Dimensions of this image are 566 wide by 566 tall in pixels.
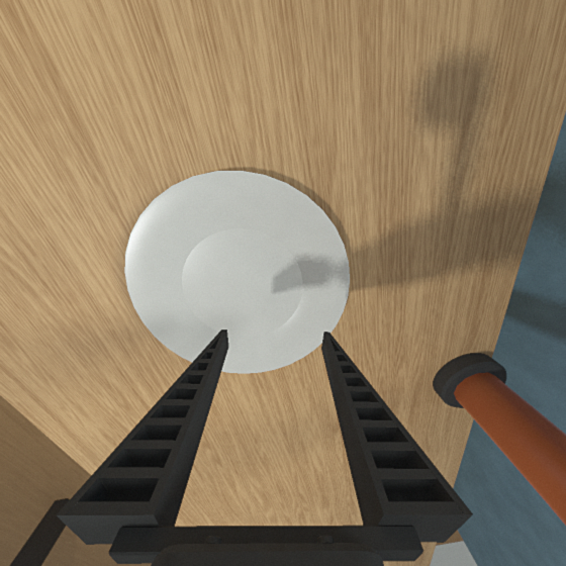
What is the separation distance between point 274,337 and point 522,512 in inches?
33.48

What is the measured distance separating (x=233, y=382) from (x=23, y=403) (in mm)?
277

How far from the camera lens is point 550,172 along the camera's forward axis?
0.337 m

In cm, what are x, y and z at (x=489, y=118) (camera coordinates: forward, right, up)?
(17.3, 17.5, 13.9)

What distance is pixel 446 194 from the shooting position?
0.642ft

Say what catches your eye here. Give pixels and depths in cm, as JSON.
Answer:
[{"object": "plate", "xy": [238, 270], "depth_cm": 20.9}]

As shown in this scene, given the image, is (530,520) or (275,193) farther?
(530,520)

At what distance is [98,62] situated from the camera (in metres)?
0.144

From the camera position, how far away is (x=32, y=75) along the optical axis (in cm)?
14.5

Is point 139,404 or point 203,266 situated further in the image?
point 139,404

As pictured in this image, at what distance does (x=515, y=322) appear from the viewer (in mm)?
438

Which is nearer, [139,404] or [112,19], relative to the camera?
[112,19]

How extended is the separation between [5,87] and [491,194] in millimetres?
410

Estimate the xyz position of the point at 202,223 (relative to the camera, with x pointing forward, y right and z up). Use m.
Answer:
(0.185, -0.073, 0.054)

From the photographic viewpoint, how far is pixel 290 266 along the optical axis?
211 millimetres

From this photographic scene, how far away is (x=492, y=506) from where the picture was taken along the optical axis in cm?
60.8

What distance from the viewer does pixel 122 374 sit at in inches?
10.24

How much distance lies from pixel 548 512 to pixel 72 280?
985 mm
